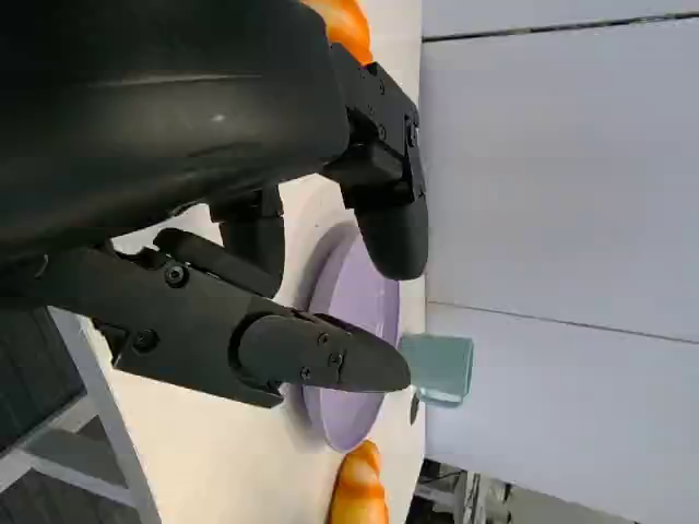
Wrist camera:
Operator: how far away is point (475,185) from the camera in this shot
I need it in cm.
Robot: 62.5 cm.
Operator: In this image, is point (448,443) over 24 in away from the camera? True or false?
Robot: True.
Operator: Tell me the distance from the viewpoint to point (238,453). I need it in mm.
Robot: 263 mm.
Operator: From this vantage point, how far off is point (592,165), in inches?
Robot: 21.4 in.
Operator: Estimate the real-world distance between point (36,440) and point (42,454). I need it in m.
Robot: 0.050 m.
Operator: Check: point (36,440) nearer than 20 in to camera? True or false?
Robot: False.
